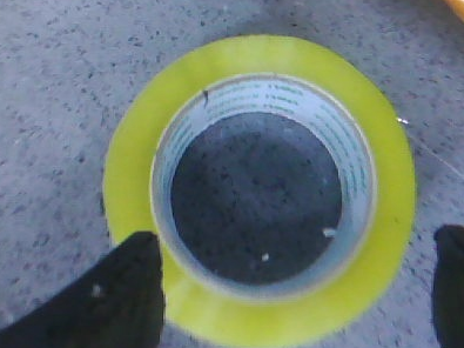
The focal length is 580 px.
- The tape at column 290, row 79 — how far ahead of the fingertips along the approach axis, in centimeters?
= 11.4
